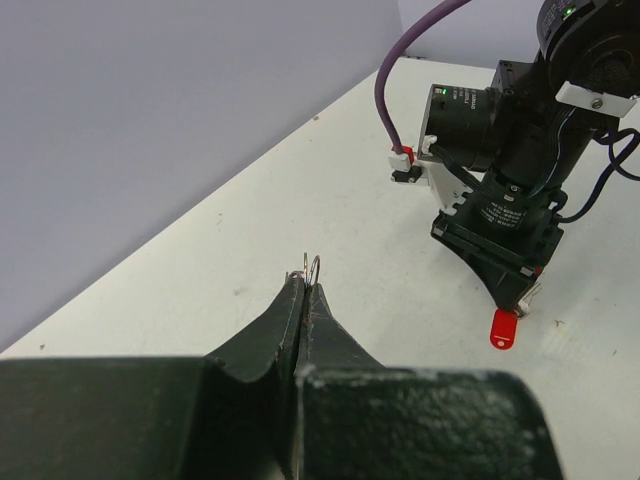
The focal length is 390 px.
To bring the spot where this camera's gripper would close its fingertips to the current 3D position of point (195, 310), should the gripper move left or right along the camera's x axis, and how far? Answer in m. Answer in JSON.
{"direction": "left", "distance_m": 0.169}

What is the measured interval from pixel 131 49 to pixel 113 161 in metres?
0.171

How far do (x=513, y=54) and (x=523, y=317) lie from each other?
577 mm

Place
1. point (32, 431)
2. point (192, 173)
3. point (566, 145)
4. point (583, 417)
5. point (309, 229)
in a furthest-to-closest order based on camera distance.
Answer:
point (192, 173), point (309, 229), point (583, 417), point (566, 145), point (32, 431)

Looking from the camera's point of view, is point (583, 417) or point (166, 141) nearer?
point (583, 417)

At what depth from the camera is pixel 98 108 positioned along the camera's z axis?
0.582m

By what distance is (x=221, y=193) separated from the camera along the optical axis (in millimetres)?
737

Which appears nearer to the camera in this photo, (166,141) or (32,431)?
(32,431)

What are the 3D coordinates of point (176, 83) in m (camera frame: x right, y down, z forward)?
(-0.230, -0.262, 0.636)

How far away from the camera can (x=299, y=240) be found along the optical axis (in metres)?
0.584

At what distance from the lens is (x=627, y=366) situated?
1.119 feet

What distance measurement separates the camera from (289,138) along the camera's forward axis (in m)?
0.797

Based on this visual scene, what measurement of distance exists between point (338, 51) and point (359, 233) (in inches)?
18.11

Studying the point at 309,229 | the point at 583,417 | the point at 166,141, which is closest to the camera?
the point at 583,417

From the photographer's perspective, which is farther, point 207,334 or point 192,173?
point 192,173

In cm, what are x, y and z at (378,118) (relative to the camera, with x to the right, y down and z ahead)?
(11.4, -23.7, 73.9)

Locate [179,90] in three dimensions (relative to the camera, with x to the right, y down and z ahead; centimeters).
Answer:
(-22.8, -25.4, 64.4)

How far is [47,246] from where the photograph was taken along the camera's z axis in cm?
61.5

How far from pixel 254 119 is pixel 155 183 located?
0.221 meters

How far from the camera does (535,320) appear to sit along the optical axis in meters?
0.394

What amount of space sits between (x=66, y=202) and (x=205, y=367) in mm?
691

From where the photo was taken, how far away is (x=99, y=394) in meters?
0.032

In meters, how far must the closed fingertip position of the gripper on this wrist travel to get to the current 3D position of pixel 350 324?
0.323

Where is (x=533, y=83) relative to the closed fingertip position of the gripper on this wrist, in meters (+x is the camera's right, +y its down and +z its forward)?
(0.145, -0.122, 0.103)

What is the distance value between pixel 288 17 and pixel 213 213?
382 millimetres

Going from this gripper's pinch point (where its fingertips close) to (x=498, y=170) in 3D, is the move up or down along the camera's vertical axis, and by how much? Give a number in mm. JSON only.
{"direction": "up", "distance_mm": 73}

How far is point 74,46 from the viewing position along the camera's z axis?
1.751 feet
